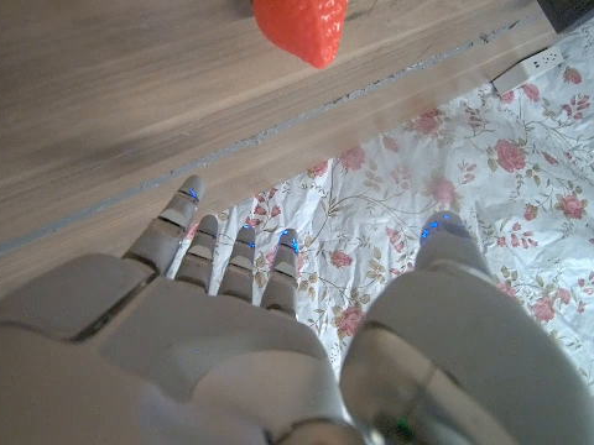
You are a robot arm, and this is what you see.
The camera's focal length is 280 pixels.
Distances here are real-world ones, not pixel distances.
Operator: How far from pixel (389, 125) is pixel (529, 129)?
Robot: about 0.430 m
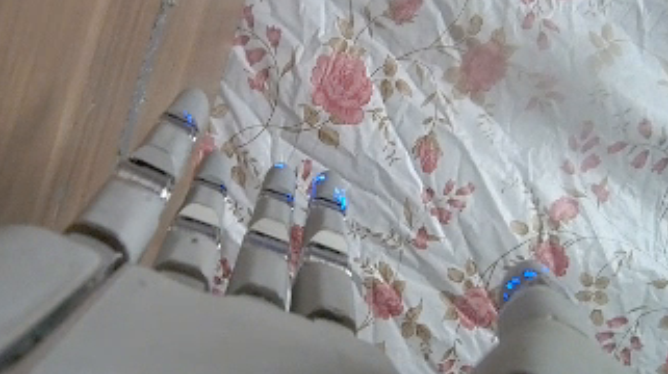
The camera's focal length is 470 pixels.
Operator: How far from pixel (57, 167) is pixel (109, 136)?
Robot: about 0.052 m
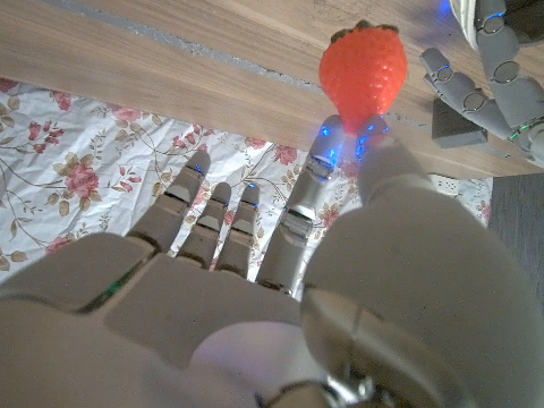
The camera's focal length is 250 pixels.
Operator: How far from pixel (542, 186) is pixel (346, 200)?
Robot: about 1.401 m
